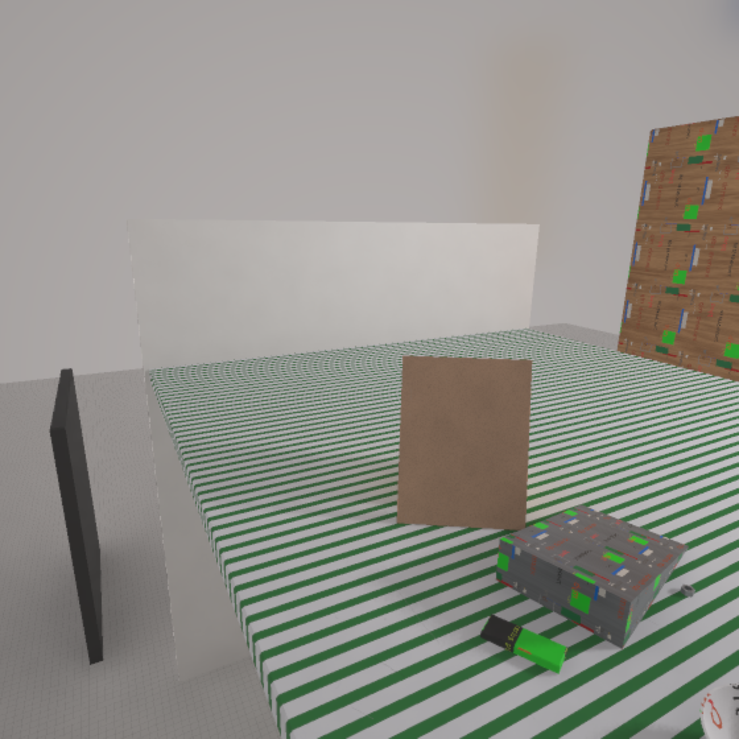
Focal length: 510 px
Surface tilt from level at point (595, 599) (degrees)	90
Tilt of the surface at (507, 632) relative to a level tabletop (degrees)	1
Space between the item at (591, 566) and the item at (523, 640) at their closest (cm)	4
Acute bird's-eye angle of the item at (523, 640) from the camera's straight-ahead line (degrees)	56
